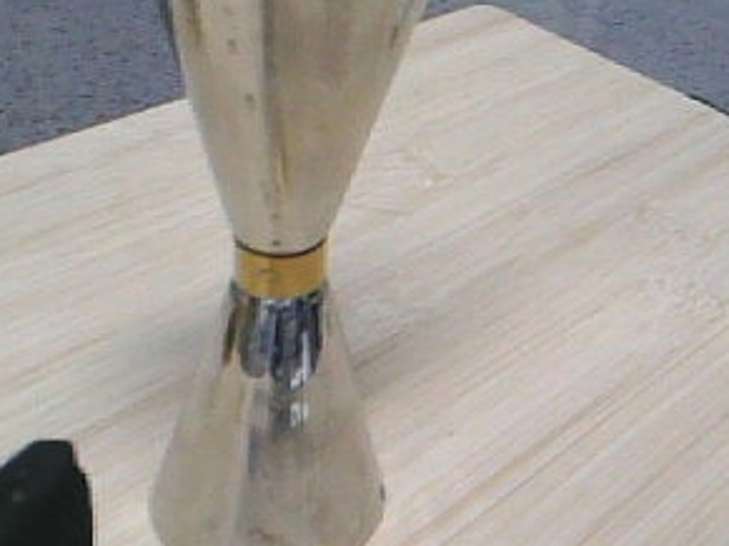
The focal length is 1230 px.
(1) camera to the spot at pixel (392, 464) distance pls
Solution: 9.3 inches.
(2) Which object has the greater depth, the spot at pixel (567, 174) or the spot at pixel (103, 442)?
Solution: The spot at pixel (567, 174).
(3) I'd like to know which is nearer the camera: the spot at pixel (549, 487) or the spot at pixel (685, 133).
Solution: The spot at pixel (549, 487).
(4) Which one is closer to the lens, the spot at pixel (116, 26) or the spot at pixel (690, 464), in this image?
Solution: The spot at pixel (690, 464).
